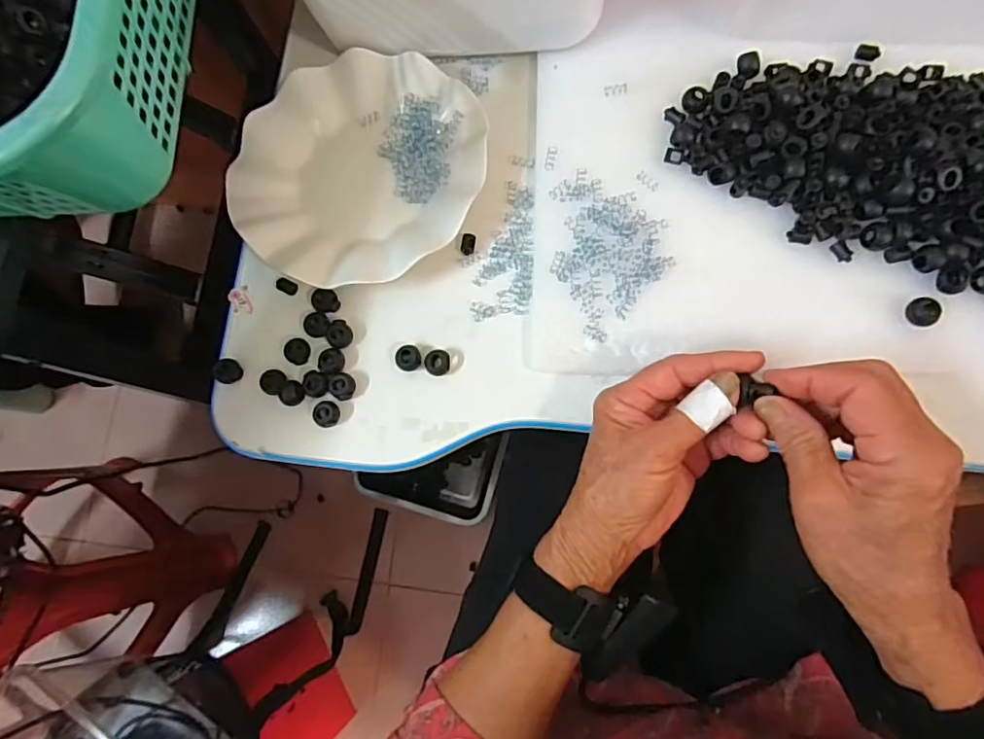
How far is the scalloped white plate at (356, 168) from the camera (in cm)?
40.7
